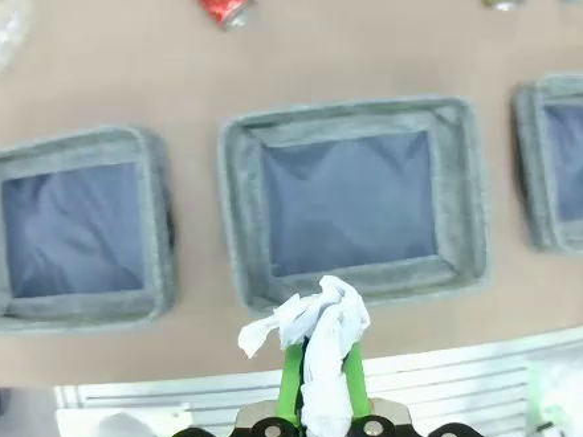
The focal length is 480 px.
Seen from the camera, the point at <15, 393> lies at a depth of 1.45m.
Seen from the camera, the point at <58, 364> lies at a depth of 0.60m.
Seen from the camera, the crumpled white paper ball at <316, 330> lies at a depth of 0.14m.
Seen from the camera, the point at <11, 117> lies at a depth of 0.58m.
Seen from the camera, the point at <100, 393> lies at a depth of 0.74m.
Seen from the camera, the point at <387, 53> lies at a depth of 0.58m.
